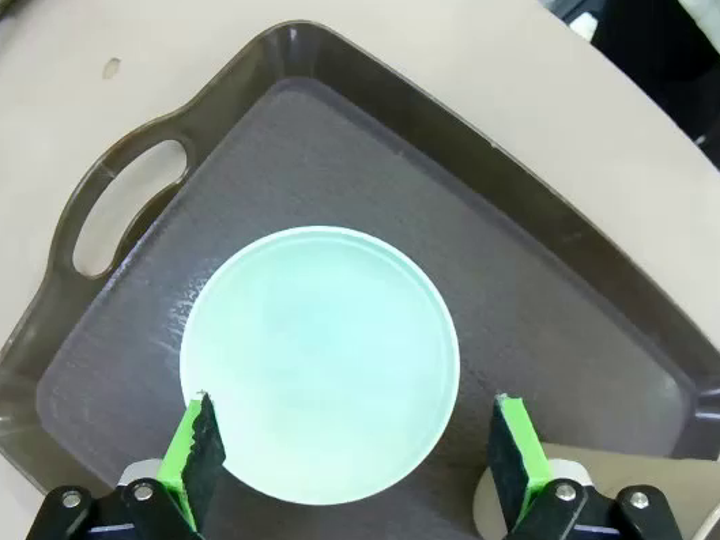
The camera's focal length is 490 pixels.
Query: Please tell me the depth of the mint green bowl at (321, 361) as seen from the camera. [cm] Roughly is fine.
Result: 20 centimetres from the camera.
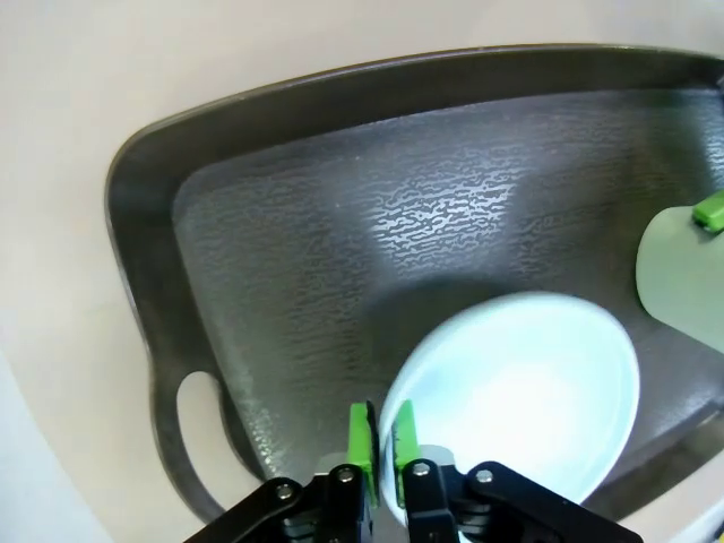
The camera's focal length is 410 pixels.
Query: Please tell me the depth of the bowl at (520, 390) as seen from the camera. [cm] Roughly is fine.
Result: 17 centimetres from the camera.
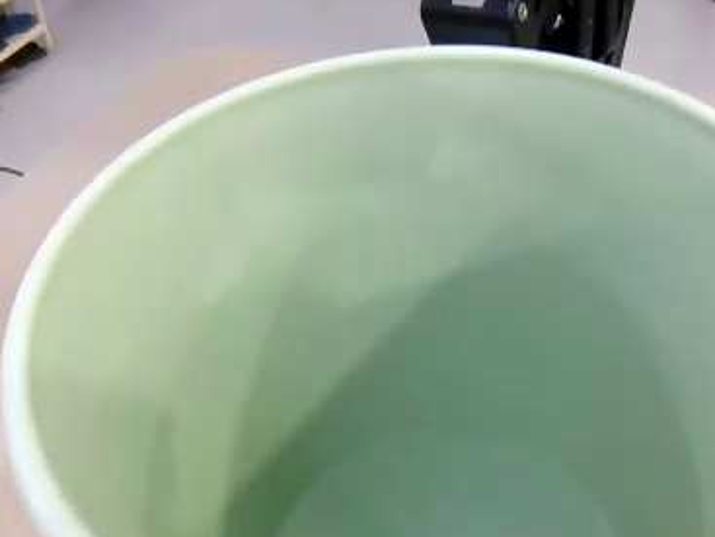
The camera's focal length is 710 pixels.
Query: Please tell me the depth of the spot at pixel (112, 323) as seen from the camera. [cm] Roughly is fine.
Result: 10 centimetres from the camera.
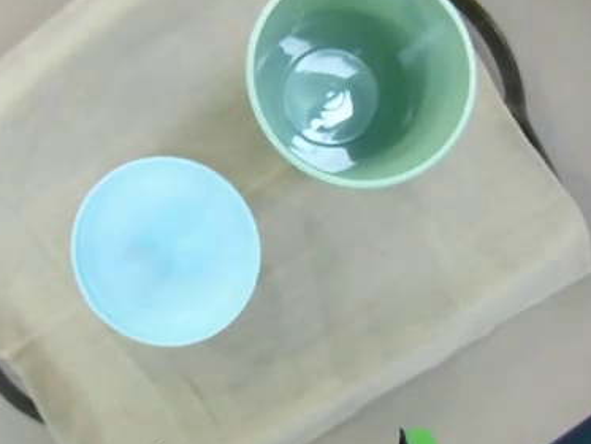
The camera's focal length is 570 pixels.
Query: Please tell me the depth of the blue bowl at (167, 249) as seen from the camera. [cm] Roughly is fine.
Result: 34 centimetres from the camera.
